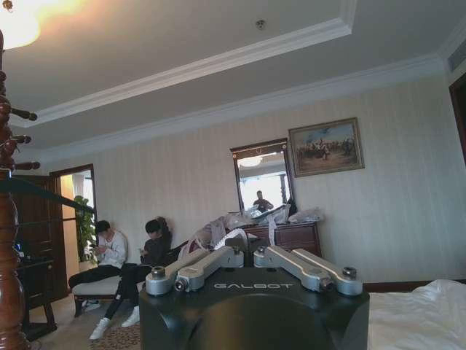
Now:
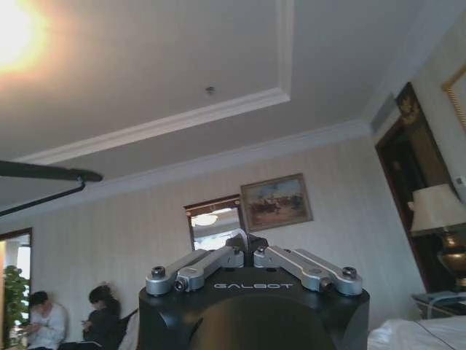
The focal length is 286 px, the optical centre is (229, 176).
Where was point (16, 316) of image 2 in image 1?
[87, 237]
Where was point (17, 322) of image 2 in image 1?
[88, 242]
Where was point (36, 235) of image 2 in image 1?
[96, 170]
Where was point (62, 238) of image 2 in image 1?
[119, 175]
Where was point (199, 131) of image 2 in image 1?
[247, 71]
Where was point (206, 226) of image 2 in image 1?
[252, 167]
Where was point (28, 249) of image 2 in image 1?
[91, 181]
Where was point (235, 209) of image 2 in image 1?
[282, 153]
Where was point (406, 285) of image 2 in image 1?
[461, 241]
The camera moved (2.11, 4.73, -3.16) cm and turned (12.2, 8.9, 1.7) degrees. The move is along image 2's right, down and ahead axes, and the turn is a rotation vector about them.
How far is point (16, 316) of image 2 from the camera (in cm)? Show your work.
Same point in image 1: (87, 237)
Lens distortion: small
Without the rotation = (87, 237) rotated by (-12.2, -8.9, -1.7) degrees = (15, 321)
Shift in y = 321 - 316 = 5 px, too small to triangulate
Depth by eye: about 484.4 cm
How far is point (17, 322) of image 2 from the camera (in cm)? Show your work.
Same point in image 1: (88, 242)
Lens distortion: small
Without the rotation = (88, 242) rotated by (-12.2, -8.9, -1.7) degrees = (16, 327)
Shift in y = 327 - 322 = 5 px, too small to triangulate
Depth by eye: about 479.4 cm
